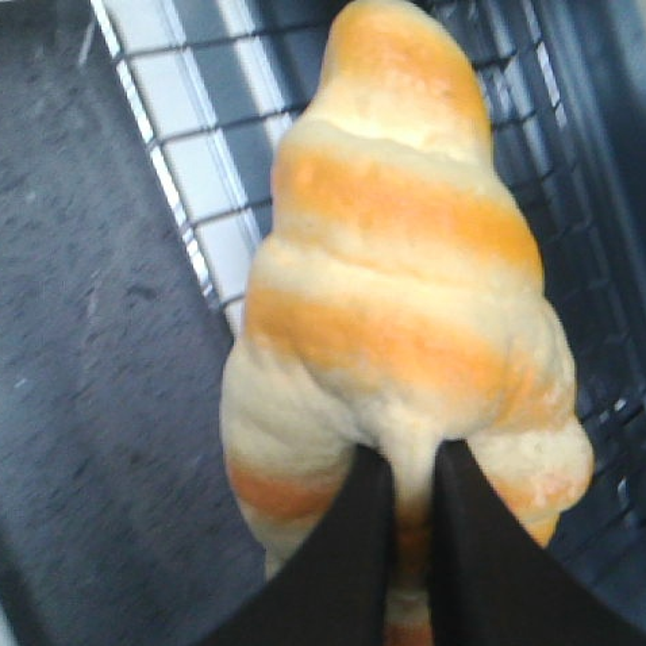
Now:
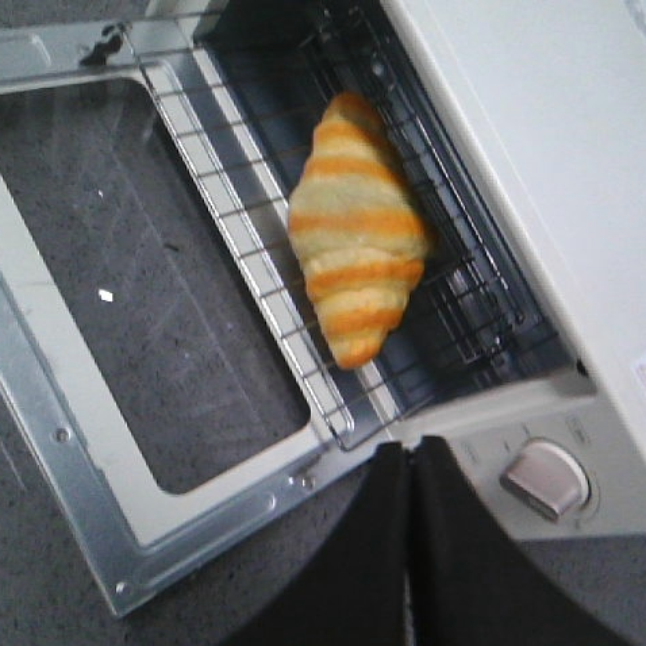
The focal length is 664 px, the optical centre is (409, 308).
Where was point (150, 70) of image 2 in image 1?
out of view
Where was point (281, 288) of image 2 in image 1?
hidden
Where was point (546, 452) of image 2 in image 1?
out of view
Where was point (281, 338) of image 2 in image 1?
hidden
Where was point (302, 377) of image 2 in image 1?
hidden
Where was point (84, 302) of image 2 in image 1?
out of view
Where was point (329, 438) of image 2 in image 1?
hidden
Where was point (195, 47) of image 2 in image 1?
out of view
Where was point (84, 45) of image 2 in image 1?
out of view
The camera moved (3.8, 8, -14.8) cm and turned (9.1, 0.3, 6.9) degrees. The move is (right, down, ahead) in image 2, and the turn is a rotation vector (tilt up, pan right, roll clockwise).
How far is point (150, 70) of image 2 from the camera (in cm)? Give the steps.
In image 1: out of view, so can't triangulate
Depth ≈ 36.6 cm
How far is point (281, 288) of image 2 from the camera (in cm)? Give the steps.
In image 1: hidden, so can't triangulate
Depth ≈ 37.7 cm
